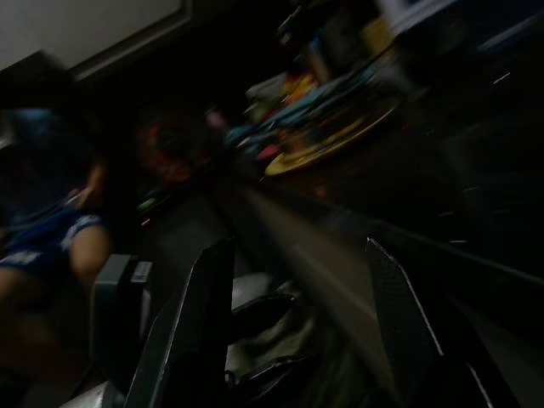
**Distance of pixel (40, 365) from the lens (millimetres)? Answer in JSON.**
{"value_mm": 1011}

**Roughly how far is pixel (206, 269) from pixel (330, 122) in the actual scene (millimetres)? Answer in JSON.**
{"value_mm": 408}

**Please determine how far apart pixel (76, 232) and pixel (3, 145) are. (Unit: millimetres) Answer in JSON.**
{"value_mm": 367}

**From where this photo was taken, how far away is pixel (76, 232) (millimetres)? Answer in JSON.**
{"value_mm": 1083}

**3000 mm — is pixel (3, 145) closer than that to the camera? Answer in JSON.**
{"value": true}

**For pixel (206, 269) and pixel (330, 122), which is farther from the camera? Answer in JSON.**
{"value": "pixel (330, 122)"}

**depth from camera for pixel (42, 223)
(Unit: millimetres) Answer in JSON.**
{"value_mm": 1160}

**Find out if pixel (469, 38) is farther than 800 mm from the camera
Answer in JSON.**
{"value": false}

